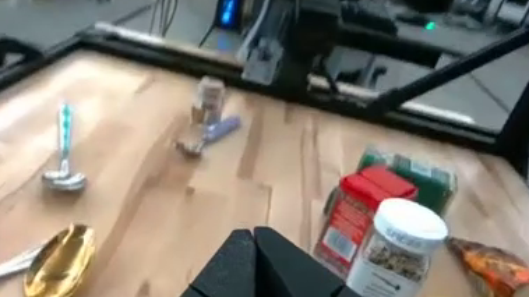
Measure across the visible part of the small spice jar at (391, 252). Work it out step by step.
Physical size ≈ 4.2 cm
Endpoints: (367, 240), (428, 270)
Apparent size = √((428 − 367)² + (270 − 240)²) = 68 px
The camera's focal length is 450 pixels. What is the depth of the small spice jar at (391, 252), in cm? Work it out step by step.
Depth = focal length × physical size / apparent size = 450 × 4.2 / 68 = 27.8 cm
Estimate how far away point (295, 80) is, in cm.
74.9
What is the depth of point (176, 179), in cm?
48.1
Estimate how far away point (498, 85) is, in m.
3.879
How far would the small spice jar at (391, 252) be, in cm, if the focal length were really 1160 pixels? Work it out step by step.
Depth = focal length × physical size / apparent size = 1160 × 4.2 / 68 = 71.6 cm
